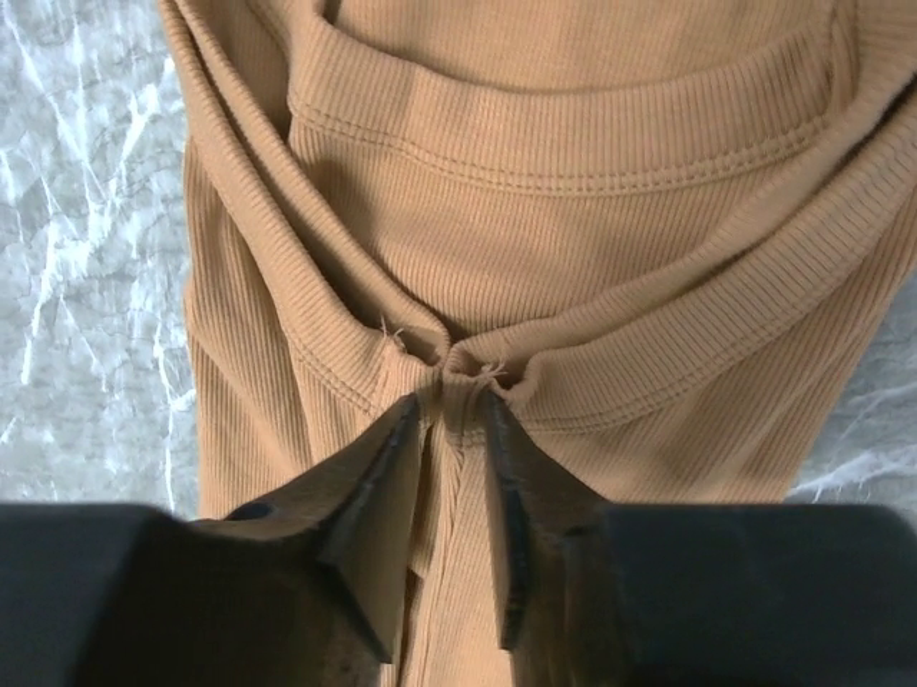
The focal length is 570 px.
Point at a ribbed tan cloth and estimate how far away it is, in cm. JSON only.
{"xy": [628, 215], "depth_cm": 13.4}
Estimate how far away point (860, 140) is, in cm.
11.4
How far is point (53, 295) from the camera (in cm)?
21.8
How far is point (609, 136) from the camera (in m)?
0.129
